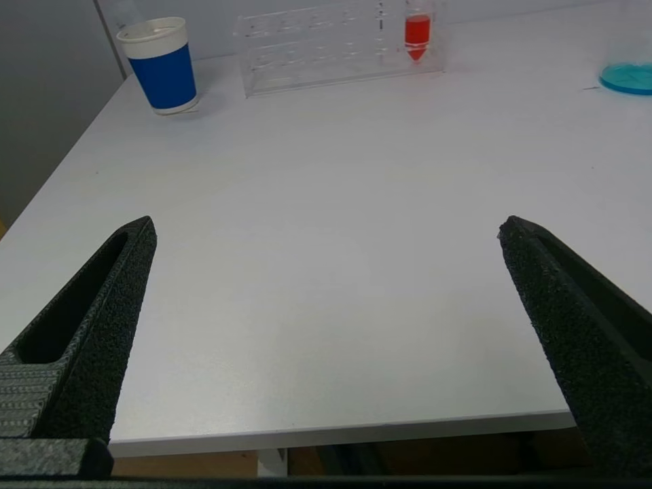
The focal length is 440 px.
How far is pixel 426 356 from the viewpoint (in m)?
0.242

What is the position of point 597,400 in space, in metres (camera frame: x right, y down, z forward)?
(0.050, 0.029, 0.084)

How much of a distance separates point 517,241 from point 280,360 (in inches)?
6.47

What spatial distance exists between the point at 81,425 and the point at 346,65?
0.540 meters

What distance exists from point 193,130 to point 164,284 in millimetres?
241

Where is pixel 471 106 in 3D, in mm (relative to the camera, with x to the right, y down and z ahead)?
(146, -139, 451)

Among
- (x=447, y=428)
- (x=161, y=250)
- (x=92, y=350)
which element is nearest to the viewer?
(x=92, y=350)

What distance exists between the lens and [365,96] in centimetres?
49.6

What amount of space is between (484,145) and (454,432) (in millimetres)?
259

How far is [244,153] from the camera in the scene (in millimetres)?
427

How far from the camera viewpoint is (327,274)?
294 millimetres

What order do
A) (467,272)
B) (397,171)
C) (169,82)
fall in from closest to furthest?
(467,272)
(397,171)
(169,82)

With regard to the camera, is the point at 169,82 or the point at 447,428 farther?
the point at 169,82

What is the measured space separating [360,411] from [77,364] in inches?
6.78

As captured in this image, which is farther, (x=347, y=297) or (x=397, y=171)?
(x=397, y=171)

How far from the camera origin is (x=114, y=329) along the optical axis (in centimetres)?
9.0

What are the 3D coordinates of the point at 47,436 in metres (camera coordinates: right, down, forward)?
(-0.042, 0.029, 0.064)

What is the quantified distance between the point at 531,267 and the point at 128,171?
41.0 centimetres

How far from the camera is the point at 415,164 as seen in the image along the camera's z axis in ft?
1.252

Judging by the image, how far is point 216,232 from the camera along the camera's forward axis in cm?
33.9

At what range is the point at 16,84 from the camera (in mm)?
721

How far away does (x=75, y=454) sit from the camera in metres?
0.057

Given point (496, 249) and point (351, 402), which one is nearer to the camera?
point (351, 402)
